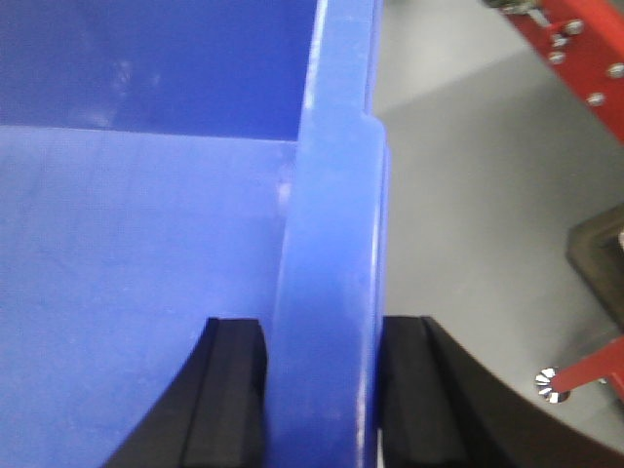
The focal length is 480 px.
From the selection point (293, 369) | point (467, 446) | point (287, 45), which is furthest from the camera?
point (287, 45)

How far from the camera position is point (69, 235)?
293mm

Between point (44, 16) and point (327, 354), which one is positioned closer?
point (327, 354)

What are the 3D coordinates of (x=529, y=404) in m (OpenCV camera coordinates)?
(0.035, 0.030, 0.079)

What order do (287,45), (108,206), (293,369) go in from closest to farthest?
(293,369), (287,45), (108,206)

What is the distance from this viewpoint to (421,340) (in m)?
0.103

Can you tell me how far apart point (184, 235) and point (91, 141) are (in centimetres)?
8.9

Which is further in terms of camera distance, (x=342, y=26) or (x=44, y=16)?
(x=44, y=16)

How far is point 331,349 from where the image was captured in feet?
0.322

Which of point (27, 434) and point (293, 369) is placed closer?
point (293, 369)

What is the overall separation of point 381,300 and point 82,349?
0.213m

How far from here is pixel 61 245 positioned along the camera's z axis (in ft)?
0.962

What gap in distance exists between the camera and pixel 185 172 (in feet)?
1.003

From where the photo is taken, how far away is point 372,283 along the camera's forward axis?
10.6 cm

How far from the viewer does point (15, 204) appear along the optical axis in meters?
0.319

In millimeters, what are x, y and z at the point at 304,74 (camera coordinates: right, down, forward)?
(-3, -72, 239)

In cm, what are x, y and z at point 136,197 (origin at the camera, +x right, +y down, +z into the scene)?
(-10.6, -1.4, 29.7)

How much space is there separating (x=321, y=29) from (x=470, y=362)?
8.7cm

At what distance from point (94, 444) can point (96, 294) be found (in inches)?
3.11

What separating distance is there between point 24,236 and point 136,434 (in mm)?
285

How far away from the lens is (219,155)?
1.018 feet

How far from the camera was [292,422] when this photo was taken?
9.3cm

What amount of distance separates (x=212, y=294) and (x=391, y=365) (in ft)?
0.645
